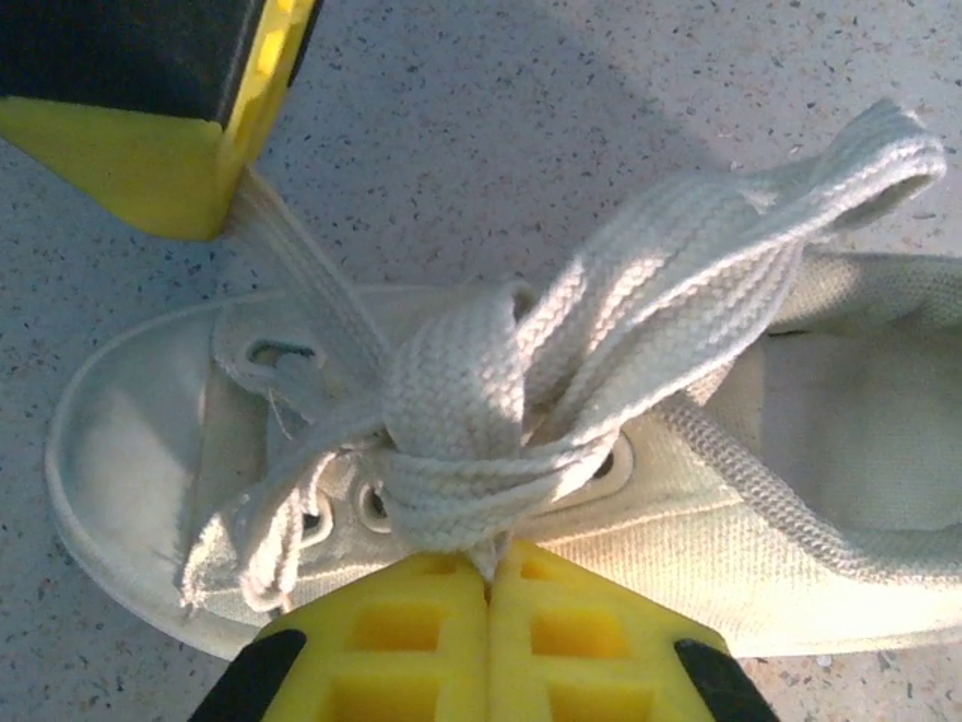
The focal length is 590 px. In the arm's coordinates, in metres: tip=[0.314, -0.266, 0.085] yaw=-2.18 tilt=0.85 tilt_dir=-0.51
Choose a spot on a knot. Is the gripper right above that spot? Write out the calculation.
Knot: at (451, 435)
Going straight down, the gripper lands at: (520, 580)
Error right in the picture: about -0.001 m
Error up in the picture: about 0.016 m
Picture right, in the arm's axes = (cos(yaw), sin(yaw)) = (cos(-2.18), sin(-2.18)) = (-0.572, -0.820)
Picture up, in the arm's axes = (-sin(yaw), cos(yaw)) = (0.820, -0.572)
Move = error right * picture right + error up * picture up = -0.001 * (-0.572, -0.820) + 0.016 * (0.820, -0.572) = (0.014, -0.008) m
New position = tip + move = (0.314, -0.266) + (0.014, -0.008) = (0.328, -0.274) m
Length of the move = sqrt(0.014^2 + (-0.008)^2) = 0.016 m
Lined up (within 0.02 m)? 0.016 < 0.02, so yes
